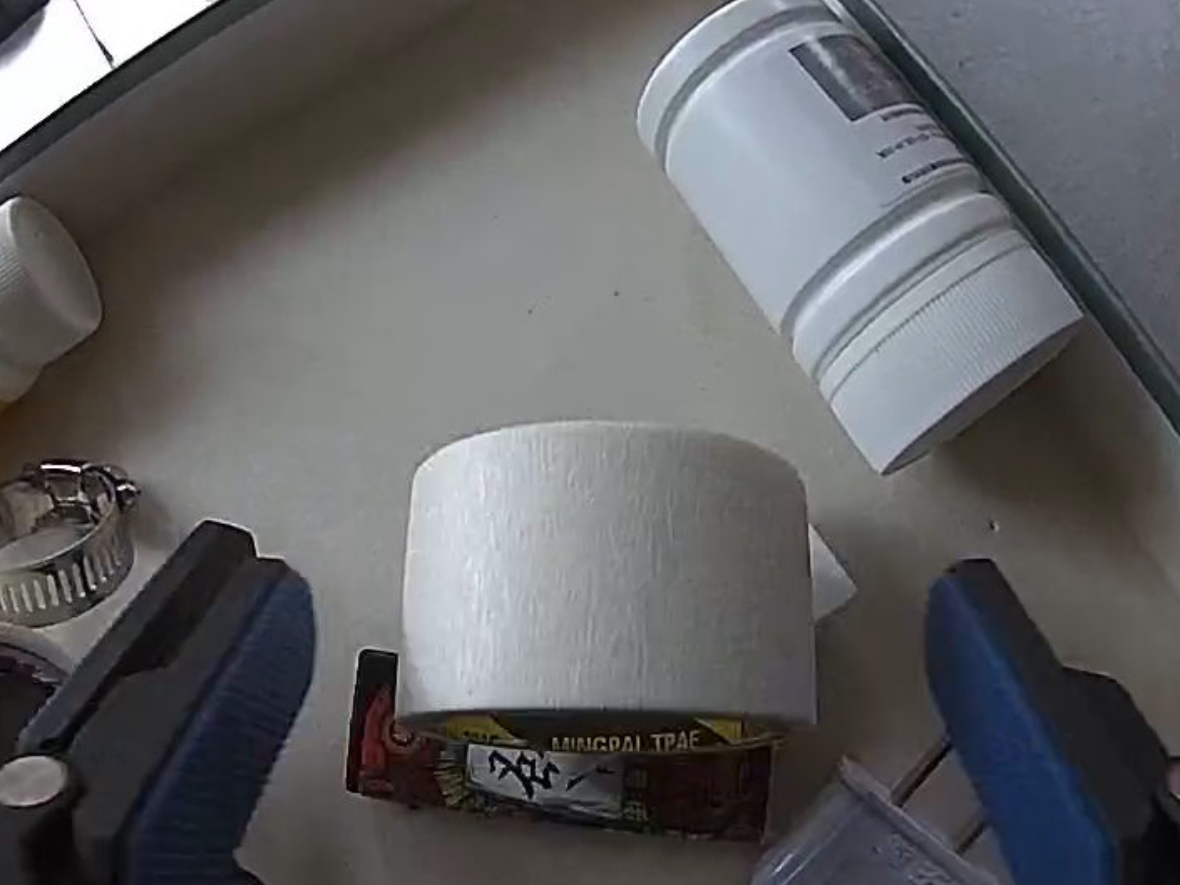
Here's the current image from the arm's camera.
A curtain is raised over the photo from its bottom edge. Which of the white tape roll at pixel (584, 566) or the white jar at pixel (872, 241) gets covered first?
the white tape roll

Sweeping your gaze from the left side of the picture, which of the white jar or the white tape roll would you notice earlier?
the white tape roll

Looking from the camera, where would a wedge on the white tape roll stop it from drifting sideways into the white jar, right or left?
right

